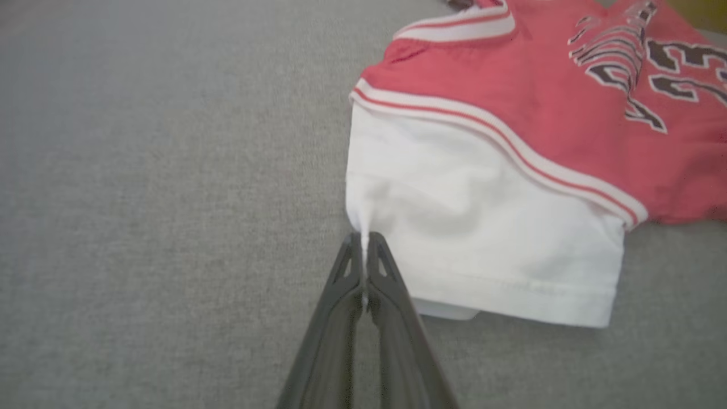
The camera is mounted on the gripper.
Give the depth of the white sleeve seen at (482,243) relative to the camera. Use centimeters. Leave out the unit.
12.0
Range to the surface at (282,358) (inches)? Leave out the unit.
3.9
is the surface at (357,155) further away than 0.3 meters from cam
No
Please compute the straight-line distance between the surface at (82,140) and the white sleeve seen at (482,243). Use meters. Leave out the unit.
0.207
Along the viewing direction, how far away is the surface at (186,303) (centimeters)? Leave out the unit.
10.4
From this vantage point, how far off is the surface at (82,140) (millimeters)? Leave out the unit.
139
